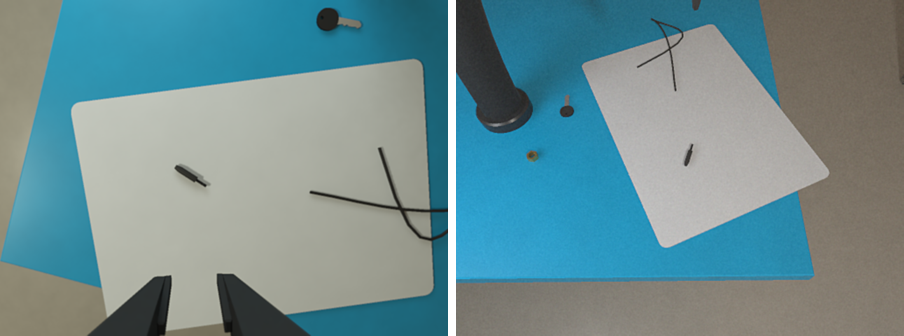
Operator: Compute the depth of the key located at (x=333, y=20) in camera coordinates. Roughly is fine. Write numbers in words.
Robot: Three hundred seventy-six millimetres
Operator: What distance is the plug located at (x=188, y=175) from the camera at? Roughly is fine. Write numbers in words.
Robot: Three hundred seventy-six millimetres
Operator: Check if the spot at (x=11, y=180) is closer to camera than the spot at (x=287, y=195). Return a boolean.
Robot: False
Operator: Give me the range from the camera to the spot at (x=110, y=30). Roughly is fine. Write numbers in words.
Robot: Three hundred sixty millimetres
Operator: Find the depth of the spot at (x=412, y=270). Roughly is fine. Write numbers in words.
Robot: Four hundred twenty millimetres
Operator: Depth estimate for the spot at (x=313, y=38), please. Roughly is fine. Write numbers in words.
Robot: Three hundred eighty millimetres
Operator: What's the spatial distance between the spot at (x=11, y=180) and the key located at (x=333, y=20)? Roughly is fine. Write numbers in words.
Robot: One thousand one hundred fifty-eight millimetres
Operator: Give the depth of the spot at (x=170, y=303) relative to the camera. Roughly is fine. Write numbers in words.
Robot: Four hundred millimetres
